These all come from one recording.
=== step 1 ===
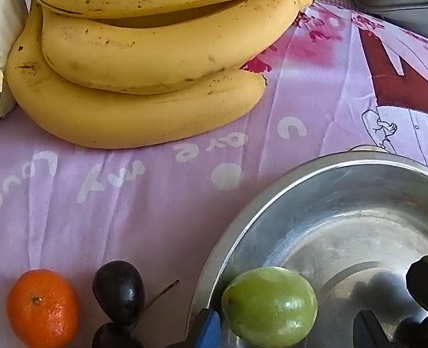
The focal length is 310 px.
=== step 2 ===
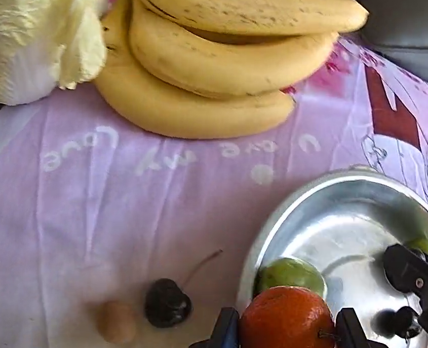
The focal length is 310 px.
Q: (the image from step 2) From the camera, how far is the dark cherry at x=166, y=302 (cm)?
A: ~16.4 centimeters
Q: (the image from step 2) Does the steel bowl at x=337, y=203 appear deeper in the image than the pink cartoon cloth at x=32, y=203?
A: yes
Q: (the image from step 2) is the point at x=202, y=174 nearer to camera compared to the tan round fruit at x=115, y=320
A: no
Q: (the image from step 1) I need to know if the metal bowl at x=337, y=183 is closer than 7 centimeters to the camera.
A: no
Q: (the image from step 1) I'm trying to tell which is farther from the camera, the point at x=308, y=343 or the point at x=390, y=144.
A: the point at x=390, y=144
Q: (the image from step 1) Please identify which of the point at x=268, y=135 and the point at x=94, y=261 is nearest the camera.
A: the point at x=94, y=261
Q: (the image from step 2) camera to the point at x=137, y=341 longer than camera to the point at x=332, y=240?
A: no
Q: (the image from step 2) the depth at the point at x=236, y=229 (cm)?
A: ~20.8 centimeters
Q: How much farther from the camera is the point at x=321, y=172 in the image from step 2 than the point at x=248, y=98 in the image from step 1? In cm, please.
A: 4.0 centimeters
